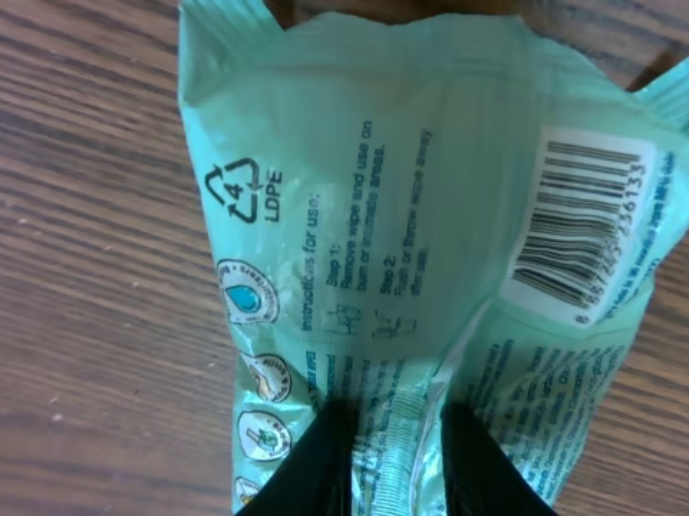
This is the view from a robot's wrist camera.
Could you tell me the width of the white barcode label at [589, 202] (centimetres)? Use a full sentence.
To fit around the white barcode label at [589, 202], the fingers should spread 1.9cm.
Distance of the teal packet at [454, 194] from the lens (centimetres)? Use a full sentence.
The distance from the camera to the teal packet at [454, 194] is 7.5cm.
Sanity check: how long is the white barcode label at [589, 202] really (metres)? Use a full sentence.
A ruler laid along the white barcode label at [589, 202] would read about 0.033m.
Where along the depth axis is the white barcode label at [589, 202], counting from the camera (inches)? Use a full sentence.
The range from the camera to the white barcode label at [589, 202] is 3.0in.
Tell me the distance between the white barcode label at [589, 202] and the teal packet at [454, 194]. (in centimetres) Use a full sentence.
The straight-line distance between the white barcode label at [589, 202] and the teal packet at [454, 194] is 2.2cm.
